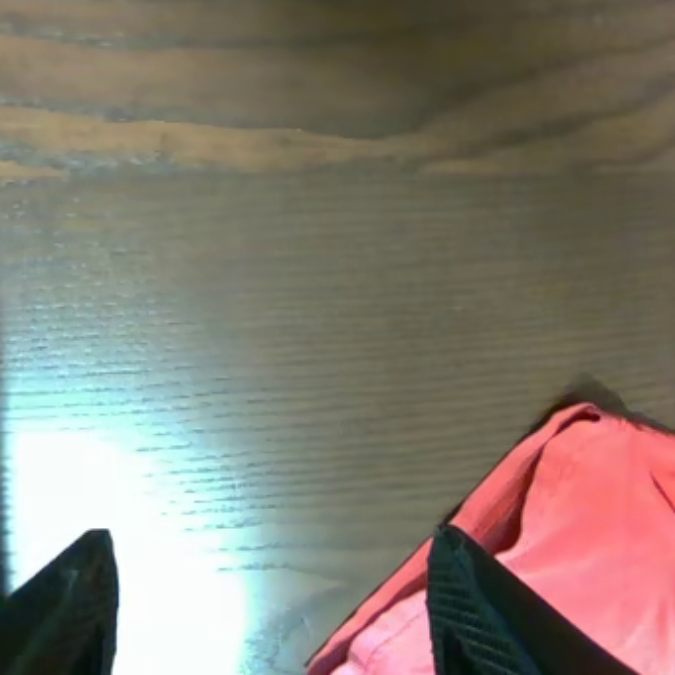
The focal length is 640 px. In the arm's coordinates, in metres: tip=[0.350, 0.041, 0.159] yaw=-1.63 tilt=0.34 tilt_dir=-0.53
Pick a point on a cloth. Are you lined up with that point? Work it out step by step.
Cloth: at (577, 511)
Spot straight below the gripper: (205, 376)
Gap right in the picture ≈ 0.168 m
Gap up in the picture ≈ -0.065 m
Picture right, in the arm's axes = (cos(yaw), sin(yaw)) = (cos(-1.63), sin(-1.63)) = (-0.059, -0.998)
Picture up, in the arm's axes = (-sin(yaw), cos(yaw)) = (0.998, -0.059)
Move = gap right * picture right + gap up * picture up = 0.168 * (-0.059, -0.998) + (-0.065) * (0.998, -0.059) = (-0.075, -0.164) m
New position = tip + move = (0.350, 0.041) + (-0.075, -0.164) = (0.275, -0.123) m
Length of the move = sqrt((-0.075)^2 + (-0.164)^2) = 0.180 m
Lined up (within 0.02 m)? 0.180 >= 0.02, so no
